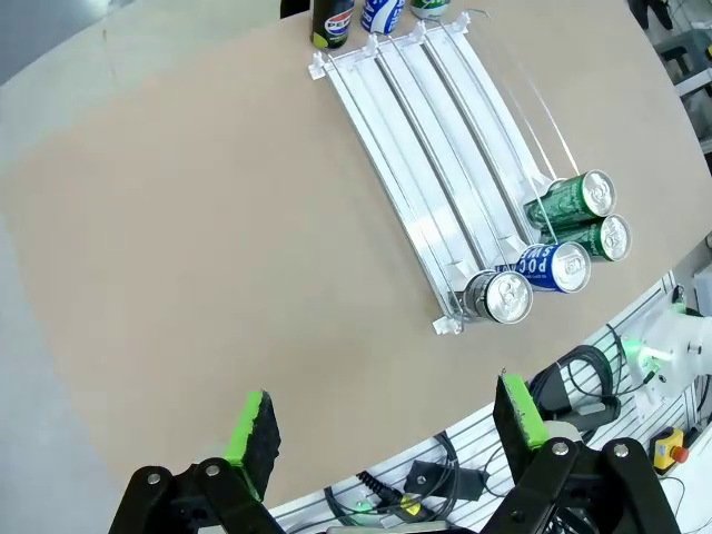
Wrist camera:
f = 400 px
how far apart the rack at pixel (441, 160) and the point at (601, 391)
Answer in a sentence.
The vector from the rack at pixel (441, 160) to the point at (601, 391) has a length of 58.0 cm.
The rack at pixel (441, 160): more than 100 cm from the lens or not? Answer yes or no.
no
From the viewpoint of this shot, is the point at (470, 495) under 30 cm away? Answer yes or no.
no
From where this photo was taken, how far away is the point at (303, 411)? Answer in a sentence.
The point at (303, 411) appears at a camera distance of 47.2 cm.
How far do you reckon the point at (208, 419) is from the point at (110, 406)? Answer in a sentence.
The distance separating the point at (208, 419) and the point at (110, 406) is roughly 13.8 cm.
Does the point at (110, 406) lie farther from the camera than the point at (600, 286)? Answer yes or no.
no
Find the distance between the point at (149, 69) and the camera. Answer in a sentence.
From the look of it, the point at (149, 69) is 128.2 cm from the camera.
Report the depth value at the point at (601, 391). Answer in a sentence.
Relative to the camera, the point at (601, 391) sits at a depth of 68.9 cm.
